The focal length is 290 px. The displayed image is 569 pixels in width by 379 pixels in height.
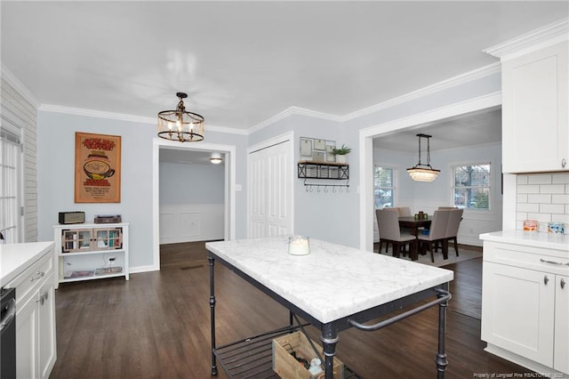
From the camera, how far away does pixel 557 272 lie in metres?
1.86

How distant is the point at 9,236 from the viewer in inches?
121

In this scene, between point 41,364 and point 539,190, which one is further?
point 539,190

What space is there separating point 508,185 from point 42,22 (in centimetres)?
374

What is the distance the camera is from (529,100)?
2172mm

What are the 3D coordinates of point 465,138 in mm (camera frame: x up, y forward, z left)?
(1027, 5914, -3636)

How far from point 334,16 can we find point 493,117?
12.3 feet

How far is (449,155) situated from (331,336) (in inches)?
297

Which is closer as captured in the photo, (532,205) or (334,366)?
(334,366)

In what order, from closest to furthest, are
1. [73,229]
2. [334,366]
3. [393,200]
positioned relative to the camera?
1. [334,366]
2. [73,229]
3. [393,200]

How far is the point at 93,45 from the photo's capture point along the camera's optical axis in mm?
2311

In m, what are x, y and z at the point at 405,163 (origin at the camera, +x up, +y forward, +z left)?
(0.71, 7.94, -3.27)

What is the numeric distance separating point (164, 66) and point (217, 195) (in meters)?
5.76

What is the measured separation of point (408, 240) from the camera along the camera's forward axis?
526 centimetres

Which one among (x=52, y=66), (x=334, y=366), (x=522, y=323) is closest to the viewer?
(x=334, y=366)

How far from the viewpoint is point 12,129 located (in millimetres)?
3035

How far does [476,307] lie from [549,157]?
6.01 feet

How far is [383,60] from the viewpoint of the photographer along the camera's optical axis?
2576 millimetres

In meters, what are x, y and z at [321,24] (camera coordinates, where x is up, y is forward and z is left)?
(1.15, 2.05, -0.26)

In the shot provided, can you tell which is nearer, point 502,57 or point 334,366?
point 334,366

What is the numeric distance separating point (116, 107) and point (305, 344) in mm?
3782

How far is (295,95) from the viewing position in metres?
3.49

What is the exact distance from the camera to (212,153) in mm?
6406
